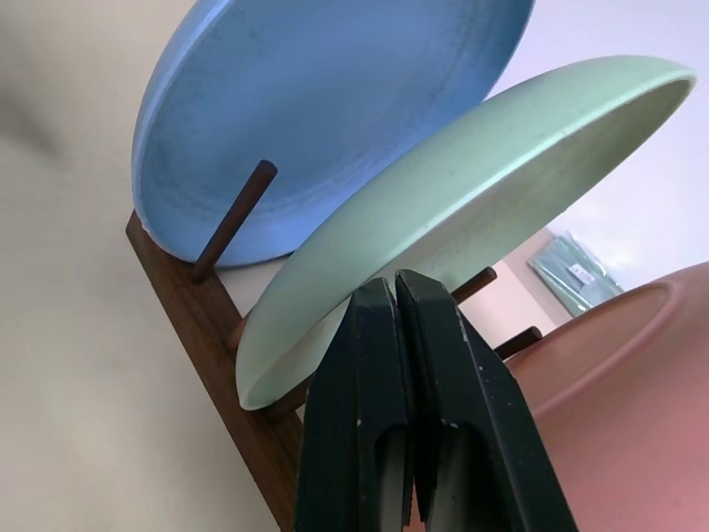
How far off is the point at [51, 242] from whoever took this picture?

About 20.0 centimeters.

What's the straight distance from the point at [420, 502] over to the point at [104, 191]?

Approximately 23.0 centimeters.

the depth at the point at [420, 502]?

Looks like 6.7 centimeters.

